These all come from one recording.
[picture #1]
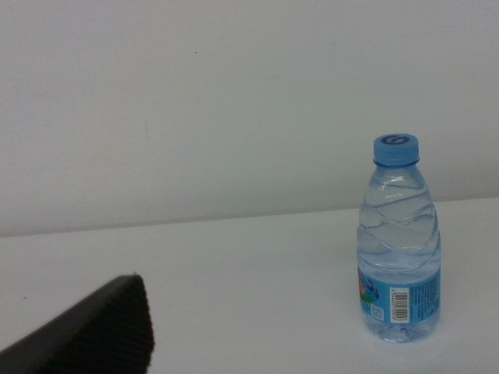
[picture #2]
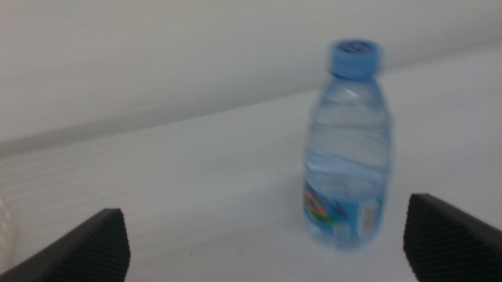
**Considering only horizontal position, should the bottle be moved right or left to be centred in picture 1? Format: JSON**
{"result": "left"}

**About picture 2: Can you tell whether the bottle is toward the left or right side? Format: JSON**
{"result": "right"}

